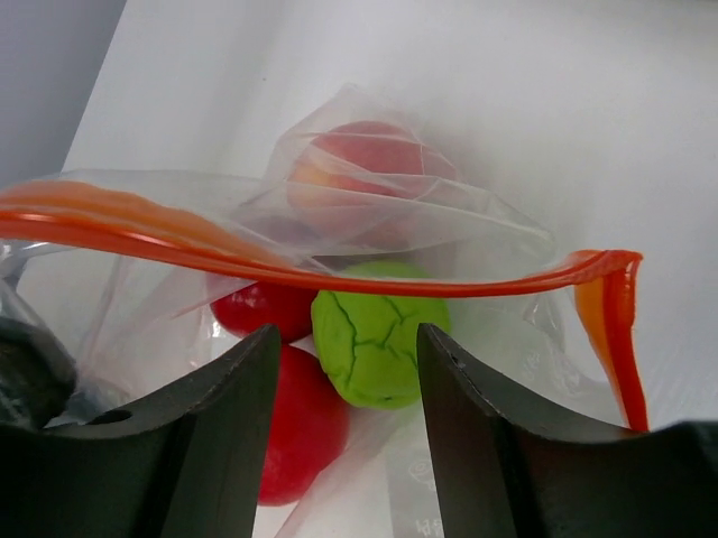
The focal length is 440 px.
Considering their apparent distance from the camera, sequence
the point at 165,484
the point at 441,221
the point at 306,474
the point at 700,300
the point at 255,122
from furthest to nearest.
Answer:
the point at 255,122
the point at 441,221
the point at 306,474
the point at 700,300
the point at 165,484

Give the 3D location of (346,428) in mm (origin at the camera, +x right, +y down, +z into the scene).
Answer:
(-7, 84, 236)

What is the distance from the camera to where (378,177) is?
0.808 ft

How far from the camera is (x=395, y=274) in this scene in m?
0.211

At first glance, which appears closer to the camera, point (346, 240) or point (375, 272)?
point (375, 272)

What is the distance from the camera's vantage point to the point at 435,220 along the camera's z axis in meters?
0.244

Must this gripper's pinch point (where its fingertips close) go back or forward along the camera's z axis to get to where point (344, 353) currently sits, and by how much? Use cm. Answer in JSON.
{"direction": "forward", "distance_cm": 4.6}

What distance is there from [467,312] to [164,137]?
0.329 metres

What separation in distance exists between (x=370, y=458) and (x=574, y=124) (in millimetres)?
211

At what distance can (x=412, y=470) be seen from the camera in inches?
9.32

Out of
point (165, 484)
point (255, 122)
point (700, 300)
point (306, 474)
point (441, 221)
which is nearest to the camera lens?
point (165, 484)

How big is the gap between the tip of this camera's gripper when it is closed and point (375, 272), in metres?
0.061

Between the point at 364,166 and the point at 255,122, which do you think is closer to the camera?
the point at 364,166

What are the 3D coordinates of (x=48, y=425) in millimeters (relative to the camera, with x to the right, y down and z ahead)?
(-47, 23, 66)

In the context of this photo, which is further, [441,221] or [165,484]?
[441,221]

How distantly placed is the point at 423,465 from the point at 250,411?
0.521 feet

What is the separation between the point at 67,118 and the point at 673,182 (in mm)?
635

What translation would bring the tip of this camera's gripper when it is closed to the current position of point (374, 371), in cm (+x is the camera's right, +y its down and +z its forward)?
(1.0, 2.3, 4.3)

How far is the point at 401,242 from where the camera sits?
0.811 feet

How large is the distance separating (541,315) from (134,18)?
1.700 ft

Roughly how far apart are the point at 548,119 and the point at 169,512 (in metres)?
0.240

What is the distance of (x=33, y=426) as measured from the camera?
6.5 centimetres

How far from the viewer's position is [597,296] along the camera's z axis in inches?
7.95

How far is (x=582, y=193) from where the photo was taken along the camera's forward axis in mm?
216

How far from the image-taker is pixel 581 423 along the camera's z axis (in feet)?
0.234

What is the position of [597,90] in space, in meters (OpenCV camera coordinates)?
(0.121, -0.093, 0.220)

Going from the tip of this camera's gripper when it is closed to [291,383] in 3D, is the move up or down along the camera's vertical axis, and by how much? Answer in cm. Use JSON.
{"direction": "down", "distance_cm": 3.5}
